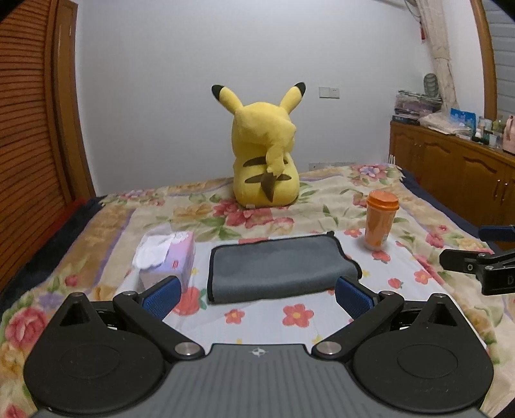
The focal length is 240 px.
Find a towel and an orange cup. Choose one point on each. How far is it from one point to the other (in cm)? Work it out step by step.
Towel: at (278, 267), depth ≈ 49.0 cm
Orange cup: at (380, 221), depth ≈ 50.0 cm
Gap in the image plane ≈ 25.5 cm
Depth gap = 50.0 − 49.0 = 1.0 cm
Distance = √(gap in the image plane² + depth gap²) = √(25.5² + 1.0²) = 25.5 cm
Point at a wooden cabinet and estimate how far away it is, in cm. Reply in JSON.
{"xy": [451, 164], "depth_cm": 113.8}
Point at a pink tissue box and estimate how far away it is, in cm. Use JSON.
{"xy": [167, 257], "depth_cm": 44.9}
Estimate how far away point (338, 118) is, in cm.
168.4
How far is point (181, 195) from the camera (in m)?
0.965
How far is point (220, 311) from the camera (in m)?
0.402
